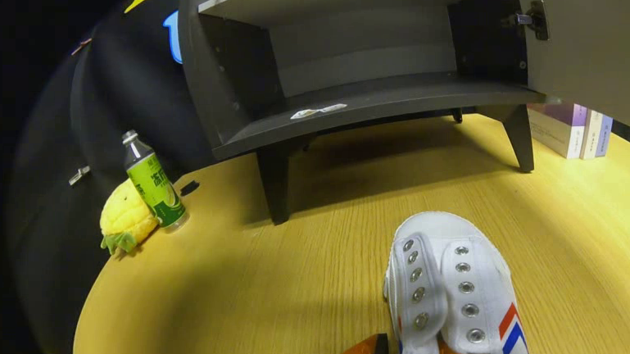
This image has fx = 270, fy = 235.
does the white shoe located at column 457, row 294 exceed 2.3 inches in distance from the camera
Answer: Yep.
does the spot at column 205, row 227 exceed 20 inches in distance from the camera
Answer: Nope.
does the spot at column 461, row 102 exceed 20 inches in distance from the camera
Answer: Nope.
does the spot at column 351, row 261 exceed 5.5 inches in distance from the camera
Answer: Yep.
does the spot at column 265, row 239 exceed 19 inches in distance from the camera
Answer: Nope.
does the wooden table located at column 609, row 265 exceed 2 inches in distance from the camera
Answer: Yep.
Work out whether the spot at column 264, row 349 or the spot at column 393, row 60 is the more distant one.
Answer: The spot at column 393, row 60.
